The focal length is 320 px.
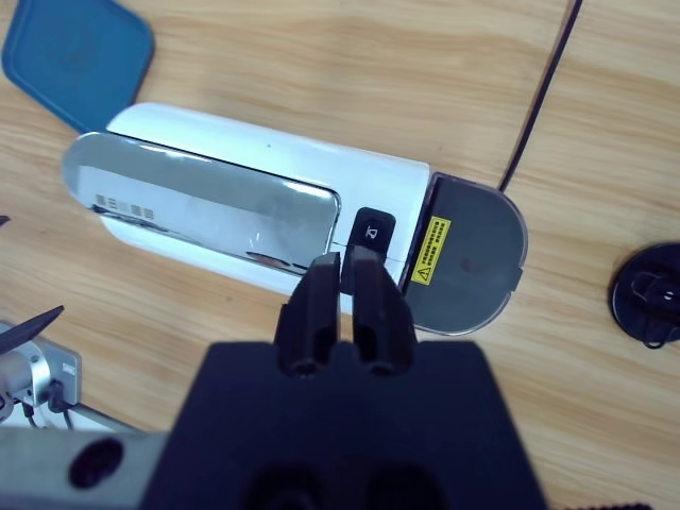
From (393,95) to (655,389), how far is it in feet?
1.47

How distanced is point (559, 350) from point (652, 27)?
34.4cm

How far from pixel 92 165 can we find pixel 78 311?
0.44 m

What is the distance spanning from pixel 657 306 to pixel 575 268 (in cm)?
9.0

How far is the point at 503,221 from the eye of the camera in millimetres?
196

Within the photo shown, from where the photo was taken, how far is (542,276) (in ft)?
1.16

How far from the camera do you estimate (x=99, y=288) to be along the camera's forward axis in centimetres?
47.4

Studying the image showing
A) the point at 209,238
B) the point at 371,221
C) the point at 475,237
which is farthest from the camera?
the point at 475,237

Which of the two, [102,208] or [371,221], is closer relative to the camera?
[371,221]

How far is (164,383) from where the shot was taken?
487mm

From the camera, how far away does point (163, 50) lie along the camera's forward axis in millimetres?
384

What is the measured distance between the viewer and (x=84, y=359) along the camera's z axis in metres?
0.51

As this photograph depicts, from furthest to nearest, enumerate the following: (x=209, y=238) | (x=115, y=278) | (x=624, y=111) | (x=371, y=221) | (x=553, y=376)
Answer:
(x=115, y=278) → (x=553, y=376) → (x=624, y=111) → (x=209, y=238) → (x=371, y=221)

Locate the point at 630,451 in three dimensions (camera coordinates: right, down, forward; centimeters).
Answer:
(34.4, 22.2, 37.2)

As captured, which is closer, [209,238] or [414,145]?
[209,238]

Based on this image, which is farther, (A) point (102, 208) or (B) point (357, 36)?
(B) point (357, 36)

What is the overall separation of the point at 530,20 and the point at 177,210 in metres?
0.38

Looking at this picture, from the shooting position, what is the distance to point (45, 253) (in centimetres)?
48.2

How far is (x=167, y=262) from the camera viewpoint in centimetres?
44.3

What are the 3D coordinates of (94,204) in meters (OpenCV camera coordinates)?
(-0.153, -0.039, 0.188)

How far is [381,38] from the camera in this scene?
337 millimetres

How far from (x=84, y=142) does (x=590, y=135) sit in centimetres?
42.7

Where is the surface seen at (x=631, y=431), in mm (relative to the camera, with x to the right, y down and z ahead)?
(340, 195, 367)
